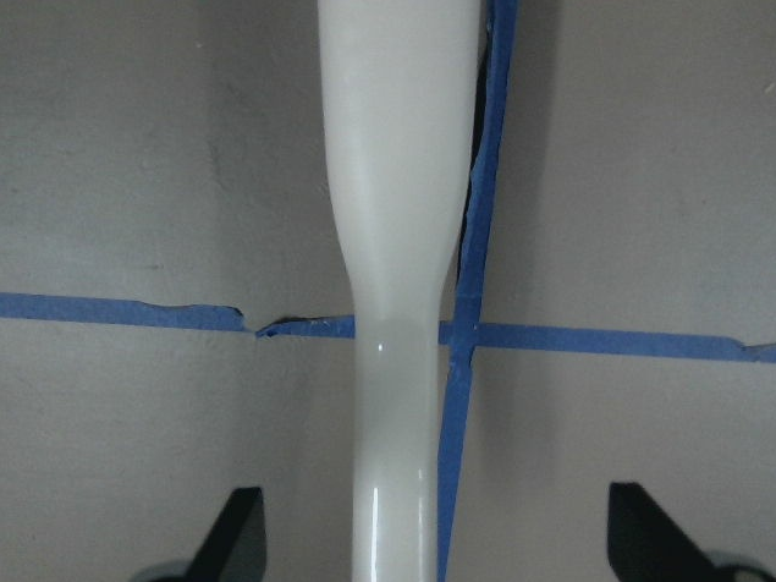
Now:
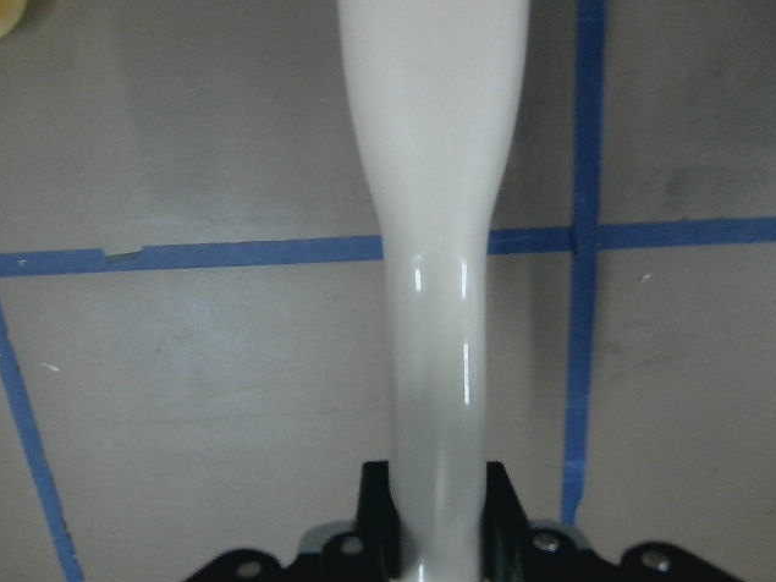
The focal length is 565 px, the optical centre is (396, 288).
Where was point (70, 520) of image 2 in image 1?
out of view
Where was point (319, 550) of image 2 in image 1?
on the gripper
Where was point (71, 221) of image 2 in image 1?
out of view
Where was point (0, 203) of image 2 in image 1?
out of view
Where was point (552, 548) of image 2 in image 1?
on the gripper
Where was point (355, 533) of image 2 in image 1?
on the gripper
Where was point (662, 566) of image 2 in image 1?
on the gripper
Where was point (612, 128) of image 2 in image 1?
out of view
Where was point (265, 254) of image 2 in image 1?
out of view
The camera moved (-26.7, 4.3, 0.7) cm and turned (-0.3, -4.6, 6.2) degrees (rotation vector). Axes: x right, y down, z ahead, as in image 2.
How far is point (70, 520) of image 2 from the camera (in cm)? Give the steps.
In image 1: out of view, so can't triangulate
Estimated depth ≈ 27.2 cm
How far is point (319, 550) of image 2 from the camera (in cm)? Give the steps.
In image 1: it moves with the camera, so can't triangulate
Estimated depth ≈ 11.5 cm
